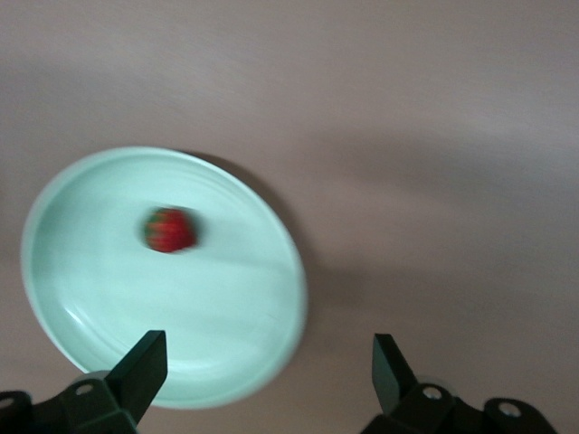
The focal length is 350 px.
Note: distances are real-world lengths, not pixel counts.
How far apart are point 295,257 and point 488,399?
204mm

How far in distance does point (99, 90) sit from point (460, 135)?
0.242 m

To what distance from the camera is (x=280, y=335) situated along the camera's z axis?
0.259m

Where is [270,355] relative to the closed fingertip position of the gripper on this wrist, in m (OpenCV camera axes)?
(-0.006, 0.039, 0.098)

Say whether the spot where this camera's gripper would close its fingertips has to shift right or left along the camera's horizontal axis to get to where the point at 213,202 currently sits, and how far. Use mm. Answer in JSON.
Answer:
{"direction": "left", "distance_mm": 44}

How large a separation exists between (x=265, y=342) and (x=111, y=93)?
207 millimetres

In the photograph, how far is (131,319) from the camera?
10.84 inches

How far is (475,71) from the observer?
21.6 cm

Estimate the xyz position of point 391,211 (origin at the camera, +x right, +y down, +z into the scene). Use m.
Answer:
(0.069, -0.007, 0.244)

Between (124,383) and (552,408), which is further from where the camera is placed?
(552,408)

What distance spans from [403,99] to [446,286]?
137 millimetres

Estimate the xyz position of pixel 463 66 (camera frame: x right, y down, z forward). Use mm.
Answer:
(106, -96, 215)

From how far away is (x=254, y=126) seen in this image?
23.3 cm

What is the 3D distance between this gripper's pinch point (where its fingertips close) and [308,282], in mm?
102

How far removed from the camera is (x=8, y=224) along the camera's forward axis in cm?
26.7

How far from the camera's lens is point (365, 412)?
0.294 m

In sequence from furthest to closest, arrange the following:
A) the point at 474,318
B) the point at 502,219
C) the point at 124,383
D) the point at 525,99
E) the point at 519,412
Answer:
1. the point at 474,318
2. the point at 502,219
3. the point at 525,99
4. the point at 124,383
5. the point at 519,412

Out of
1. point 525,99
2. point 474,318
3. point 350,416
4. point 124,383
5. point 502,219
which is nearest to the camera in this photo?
point 124,383

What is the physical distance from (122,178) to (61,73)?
80 millimetres

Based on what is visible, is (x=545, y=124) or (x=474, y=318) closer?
(x=545, y=124)

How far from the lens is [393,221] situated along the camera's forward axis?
246mm

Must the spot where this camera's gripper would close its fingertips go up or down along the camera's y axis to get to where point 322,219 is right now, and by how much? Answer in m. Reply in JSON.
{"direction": "up", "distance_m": 0.063}

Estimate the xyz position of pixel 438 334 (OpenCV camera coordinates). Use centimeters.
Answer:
(11.3, 8.8, 26.9)

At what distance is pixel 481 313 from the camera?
0.261 meters

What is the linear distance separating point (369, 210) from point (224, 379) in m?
0.172

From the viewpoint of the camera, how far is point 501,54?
212 millimetres

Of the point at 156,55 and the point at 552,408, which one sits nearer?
the point at 156,55
